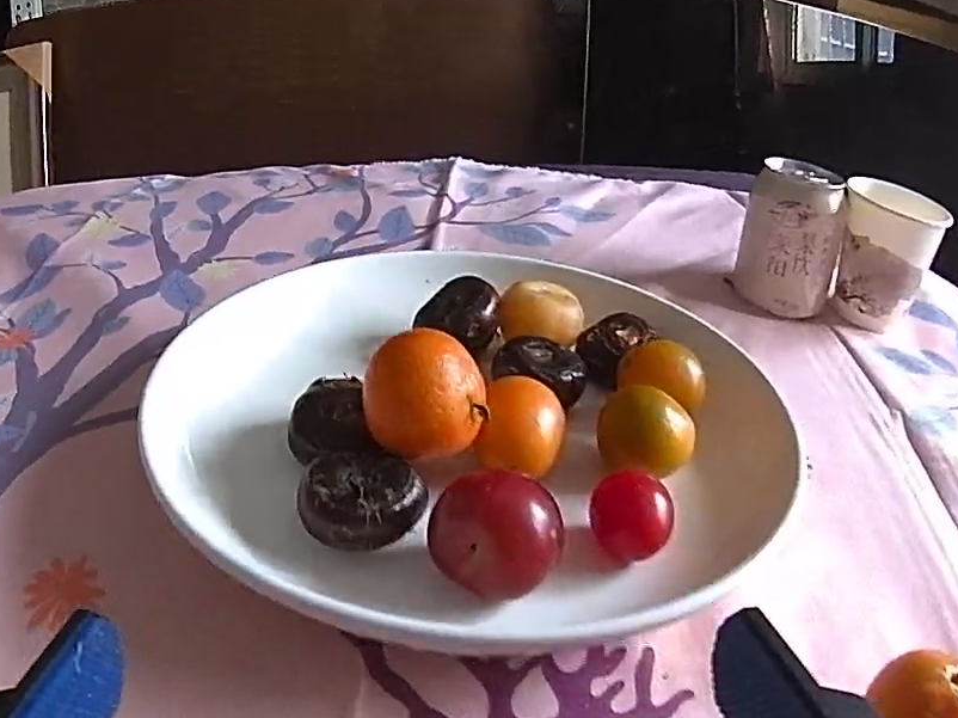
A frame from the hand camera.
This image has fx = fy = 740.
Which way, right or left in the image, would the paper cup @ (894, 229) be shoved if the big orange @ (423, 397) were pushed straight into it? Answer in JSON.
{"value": "right"}
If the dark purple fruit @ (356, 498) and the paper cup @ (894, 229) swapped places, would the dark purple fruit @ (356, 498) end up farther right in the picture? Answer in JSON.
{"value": "yes"}
